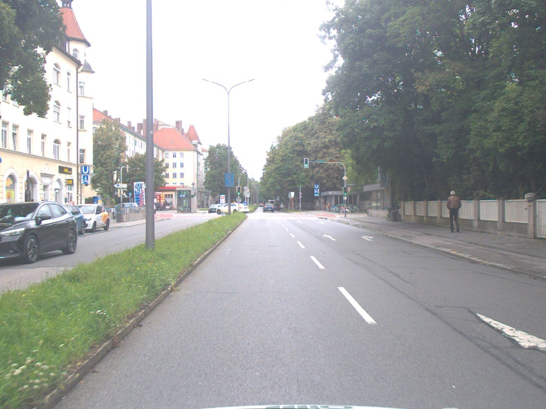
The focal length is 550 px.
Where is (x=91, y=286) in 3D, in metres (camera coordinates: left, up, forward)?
(2.24, -0.97, 6.85)

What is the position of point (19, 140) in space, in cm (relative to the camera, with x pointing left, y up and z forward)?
(2055, 498, 4501)

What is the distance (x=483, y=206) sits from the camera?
84.9ft

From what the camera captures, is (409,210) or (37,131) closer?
(409,210)

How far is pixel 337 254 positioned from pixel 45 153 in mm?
41515

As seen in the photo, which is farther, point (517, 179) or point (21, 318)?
point (517, 179)

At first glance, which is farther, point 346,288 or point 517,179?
point 517,179

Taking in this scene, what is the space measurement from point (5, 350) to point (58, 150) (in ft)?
177

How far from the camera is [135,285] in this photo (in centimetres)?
770

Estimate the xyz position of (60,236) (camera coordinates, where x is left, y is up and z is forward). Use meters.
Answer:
(6.31, -0.89, 16.46)

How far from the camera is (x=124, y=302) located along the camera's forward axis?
625cm

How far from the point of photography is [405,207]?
4044 centimetres

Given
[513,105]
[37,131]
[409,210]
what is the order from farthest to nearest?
[37,131], [409,210], [513,105]

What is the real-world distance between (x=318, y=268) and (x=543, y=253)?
25.4 ft

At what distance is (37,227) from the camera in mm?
14946

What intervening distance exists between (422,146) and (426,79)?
39.1 feet

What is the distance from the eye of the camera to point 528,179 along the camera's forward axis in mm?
24492

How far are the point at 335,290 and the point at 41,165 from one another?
45.4 meters

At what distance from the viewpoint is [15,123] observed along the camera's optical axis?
44.1m

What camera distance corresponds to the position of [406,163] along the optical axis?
126 feet

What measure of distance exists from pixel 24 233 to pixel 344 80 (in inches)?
811

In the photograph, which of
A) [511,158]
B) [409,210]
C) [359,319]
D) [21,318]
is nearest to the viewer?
[21,318]

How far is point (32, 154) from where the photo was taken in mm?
47762
